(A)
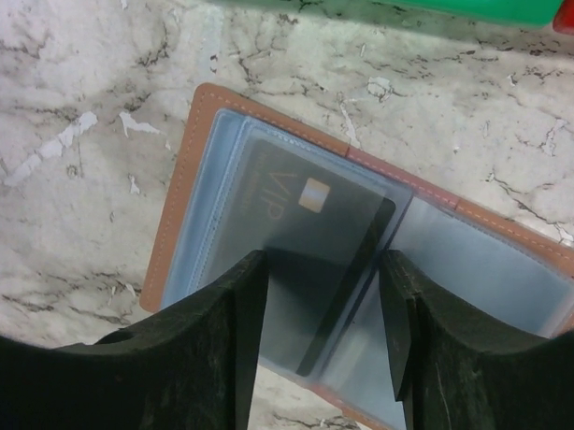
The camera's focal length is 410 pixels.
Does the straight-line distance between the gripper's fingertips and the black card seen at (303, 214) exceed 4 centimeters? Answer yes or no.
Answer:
No
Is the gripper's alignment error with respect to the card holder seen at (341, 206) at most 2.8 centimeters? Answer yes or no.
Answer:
Yes
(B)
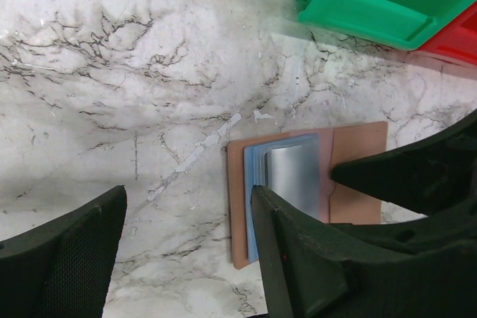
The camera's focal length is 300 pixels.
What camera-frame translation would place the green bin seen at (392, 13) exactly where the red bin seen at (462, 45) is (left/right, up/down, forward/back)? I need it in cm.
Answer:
8.7 centimeters right, 0.6 centimeters down, 4.5 centimeters forward
